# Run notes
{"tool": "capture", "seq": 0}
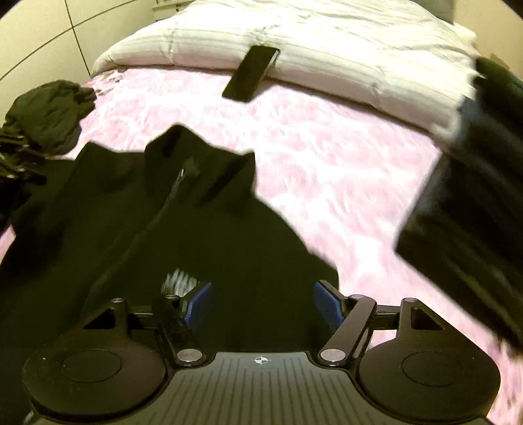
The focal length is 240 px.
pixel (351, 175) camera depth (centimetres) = 29
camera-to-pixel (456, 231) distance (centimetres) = 20
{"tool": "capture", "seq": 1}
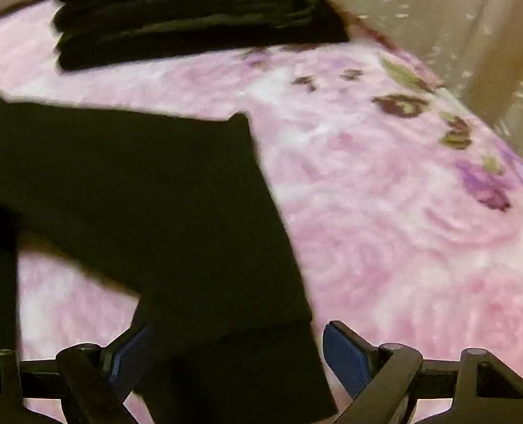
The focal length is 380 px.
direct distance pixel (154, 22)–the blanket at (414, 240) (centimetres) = 33
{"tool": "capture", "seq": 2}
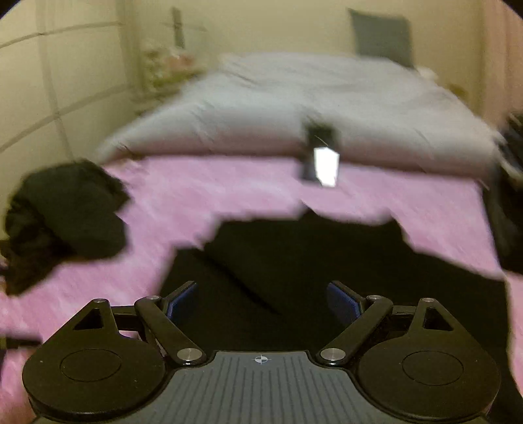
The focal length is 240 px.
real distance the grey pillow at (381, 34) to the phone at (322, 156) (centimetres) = 140
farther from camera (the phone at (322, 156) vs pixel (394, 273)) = phone at (322, 156)
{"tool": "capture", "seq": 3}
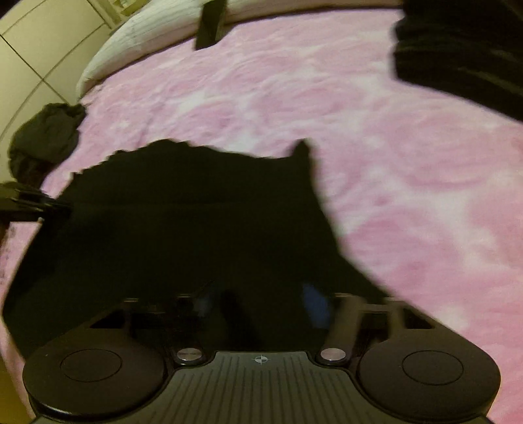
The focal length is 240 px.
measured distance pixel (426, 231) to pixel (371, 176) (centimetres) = 6
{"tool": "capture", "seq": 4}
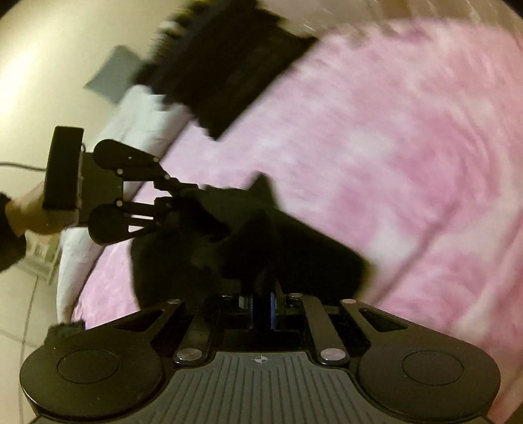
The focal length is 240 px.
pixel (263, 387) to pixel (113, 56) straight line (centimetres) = 215
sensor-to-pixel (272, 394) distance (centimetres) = 5
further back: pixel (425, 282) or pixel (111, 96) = pixel (111, 96)
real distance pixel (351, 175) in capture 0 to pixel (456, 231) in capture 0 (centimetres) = 15
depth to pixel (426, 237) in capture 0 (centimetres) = 22
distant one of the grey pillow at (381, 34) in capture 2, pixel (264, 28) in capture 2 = pixel (264, 28) in capture 2
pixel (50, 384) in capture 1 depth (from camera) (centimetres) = 7
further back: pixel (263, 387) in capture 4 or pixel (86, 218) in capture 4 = pixel (86, 218) in capture 4
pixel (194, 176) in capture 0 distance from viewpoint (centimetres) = 28
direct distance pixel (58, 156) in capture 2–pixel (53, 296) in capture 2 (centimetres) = 131
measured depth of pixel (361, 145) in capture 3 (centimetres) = 20
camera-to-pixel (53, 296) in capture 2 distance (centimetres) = 26
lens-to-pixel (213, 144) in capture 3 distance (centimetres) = 25
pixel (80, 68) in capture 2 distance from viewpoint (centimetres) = 105
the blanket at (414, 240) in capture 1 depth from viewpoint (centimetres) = 24
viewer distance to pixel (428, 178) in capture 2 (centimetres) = 43
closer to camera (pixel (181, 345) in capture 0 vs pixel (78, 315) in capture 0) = pixel (181, 345) in capture 0
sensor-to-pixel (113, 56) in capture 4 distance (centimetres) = 128
